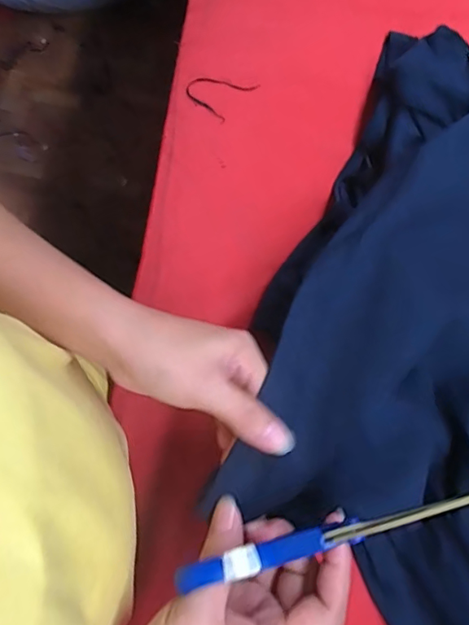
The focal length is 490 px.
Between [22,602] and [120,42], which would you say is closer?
[22,602]

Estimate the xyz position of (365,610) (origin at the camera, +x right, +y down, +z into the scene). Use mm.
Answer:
(89, 194, 400)

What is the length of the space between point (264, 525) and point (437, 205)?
9.50 inches

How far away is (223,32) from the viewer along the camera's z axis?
437mm

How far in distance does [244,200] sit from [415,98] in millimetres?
167

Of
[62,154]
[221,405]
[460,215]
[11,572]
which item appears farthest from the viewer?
[62,154]

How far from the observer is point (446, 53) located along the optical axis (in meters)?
0.39

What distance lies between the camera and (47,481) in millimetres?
246

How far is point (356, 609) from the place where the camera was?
40.2 cm

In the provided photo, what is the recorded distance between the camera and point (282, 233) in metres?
0.43

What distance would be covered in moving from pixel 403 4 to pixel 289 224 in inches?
10.31

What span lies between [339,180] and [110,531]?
0.32m

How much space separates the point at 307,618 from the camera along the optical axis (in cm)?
28.1

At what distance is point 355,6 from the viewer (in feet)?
1.45

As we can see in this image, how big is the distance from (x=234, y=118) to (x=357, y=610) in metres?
0.40

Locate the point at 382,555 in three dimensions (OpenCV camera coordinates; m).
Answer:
(0.101, 0.158, 0.394)

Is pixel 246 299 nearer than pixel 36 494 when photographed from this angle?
No

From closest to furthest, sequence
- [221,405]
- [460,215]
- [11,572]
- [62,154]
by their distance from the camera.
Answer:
1. [11,572]
2. [221,405]
3. [460,215]
4. [62,154]

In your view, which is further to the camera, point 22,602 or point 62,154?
point 62,154

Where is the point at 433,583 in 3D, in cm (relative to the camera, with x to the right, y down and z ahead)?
(13.0, 16.8, 38.0)

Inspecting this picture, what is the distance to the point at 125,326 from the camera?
29.8cm

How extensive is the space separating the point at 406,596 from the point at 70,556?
240 millimetres

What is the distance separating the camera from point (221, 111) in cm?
43.4
